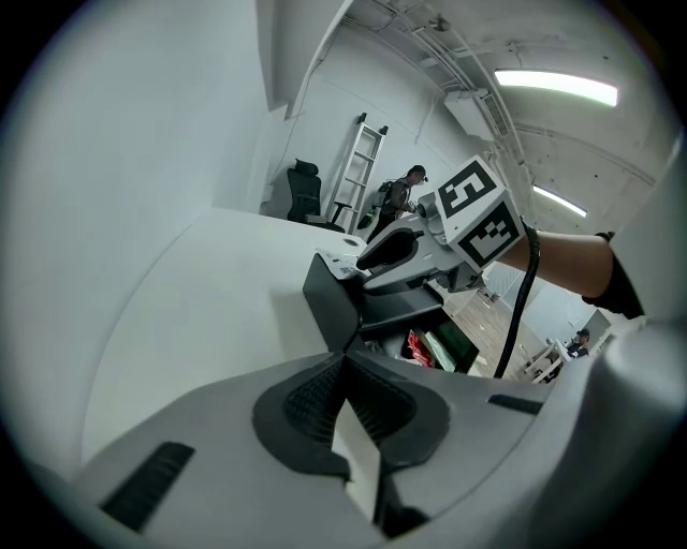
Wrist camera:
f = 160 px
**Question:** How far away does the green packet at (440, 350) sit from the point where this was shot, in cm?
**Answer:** 26.3

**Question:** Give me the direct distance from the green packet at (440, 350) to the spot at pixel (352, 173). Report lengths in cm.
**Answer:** 244.2

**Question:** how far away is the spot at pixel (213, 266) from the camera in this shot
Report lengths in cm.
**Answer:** 24.6

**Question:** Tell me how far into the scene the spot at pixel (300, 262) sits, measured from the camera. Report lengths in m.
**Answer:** 0.375

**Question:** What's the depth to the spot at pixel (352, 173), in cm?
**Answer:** 211.4

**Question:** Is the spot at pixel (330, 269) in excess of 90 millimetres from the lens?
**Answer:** yep

